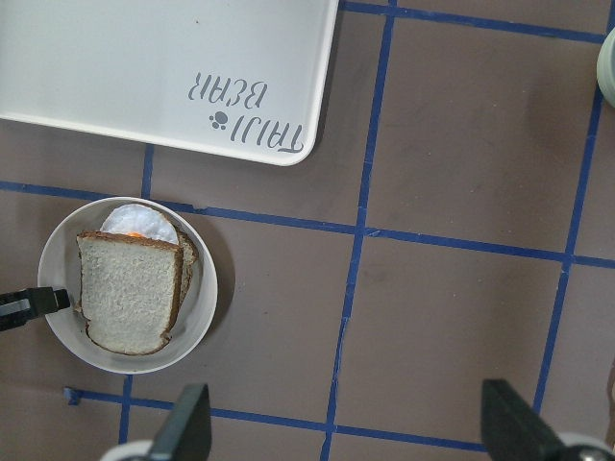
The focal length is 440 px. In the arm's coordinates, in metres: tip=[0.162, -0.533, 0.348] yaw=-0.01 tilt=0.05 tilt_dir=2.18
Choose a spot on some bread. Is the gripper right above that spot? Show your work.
Bread: at (131, 274)
Spot straight below the gripper: (329, 264)
Offset right in the picture ~ -0.210 m
Offset up in the picture ~ -0.002 m
Picture right, in the arm's axes = (cos(yaw), sin(yaw)) = (cos(-0.01), sin(-0.01)) = (1.000, -0.010)
Picture up, in the arm's axes = (-sin(yaw), cos(yaw)) = (0.010, 1.000)
Move = offset right * picture right + offset up * picture up = -0.210 * (1.000, -0.010) + (-0.002) * (0.010, 1.000) = (-0.210, 0.000) m
New position = tip + move = (0.162, -0.533) + (-0.210, 0.000) = (-0.048, -0.533) m
Length of the move = sqrt((-0.210)**2 + 0.000**2) = 0.210 m
Lined up (within 0.02 m)? 0.210 >= 0.02, so no
